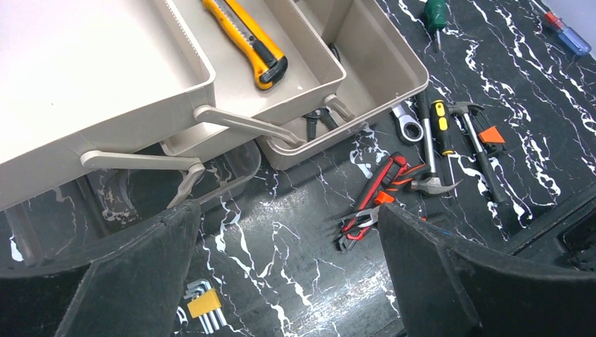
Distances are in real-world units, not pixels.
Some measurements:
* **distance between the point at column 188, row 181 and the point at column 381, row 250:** 267 mm
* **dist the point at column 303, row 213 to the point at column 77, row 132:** 285 mm
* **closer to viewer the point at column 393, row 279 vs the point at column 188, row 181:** The point at column 393, row 279
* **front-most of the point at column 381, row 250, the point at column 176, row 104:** The point at column 176, row 104
